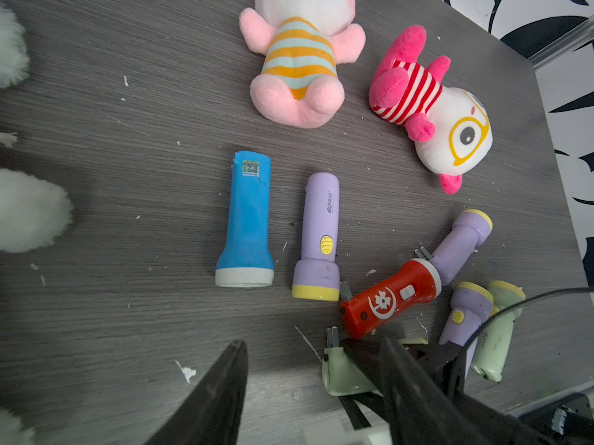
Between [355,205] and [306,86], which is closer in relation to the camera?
[306,86]

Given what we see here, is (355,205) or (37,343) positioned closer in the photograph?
(37,343)

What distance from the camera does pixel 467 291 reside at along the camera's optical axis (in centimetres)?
30.5

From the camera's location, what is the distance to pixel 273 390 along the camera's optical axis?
0.757ft

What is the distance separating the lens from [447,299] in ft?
1.095

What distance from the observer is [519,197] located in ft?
1.506

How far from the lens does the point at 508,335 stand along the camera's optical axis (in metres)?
0.316

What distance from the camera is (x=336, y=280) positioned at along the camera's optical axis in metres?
0.229

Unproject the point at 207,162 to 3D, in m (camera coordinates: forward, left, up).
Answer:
(0.246, 0.086, 0.055)

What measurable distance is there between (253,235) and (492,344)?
33.7 cm

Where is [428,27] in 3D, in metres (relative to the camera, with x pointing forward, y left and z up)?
(0.452, -0.254, 0.352)

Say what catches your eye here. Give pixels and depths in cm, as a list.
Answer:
- blue flashlight (248,219): 21.5 cm
- red flashlight (390,299): 25.8 cm

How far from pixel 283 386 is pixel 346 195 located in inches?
7.81

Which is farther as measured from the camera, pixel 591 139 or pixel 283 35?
pixel 591 139

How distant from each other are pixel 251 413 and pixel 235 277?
0.385 ft

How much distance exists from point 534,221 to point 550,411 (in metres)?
0.299

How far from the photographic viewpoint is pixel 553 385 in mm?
388

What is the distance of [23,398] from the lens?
174 millimetres
